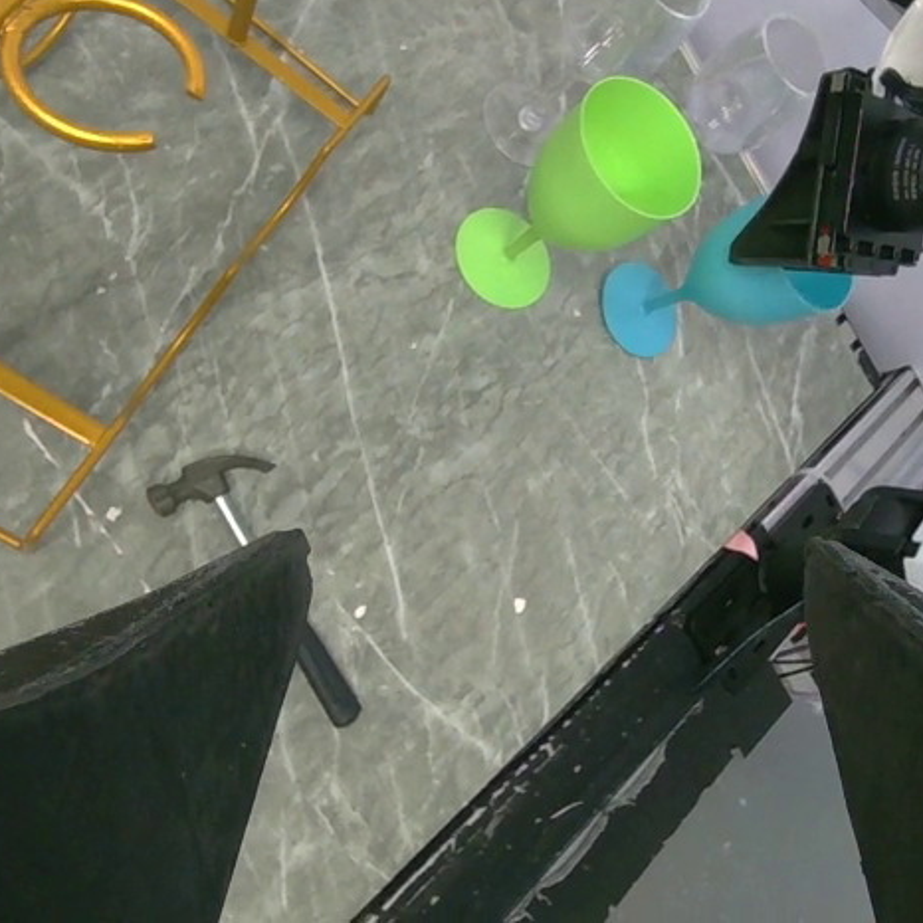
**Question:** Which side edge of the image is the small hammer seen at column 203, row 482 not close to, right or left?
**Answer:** right

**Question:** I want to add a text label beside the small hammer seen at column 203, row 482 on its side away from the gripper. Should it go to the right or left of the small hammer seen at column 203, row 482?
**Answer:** left

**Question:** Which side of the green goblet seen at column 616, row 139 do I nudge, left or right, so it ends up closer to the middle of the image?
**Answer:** right

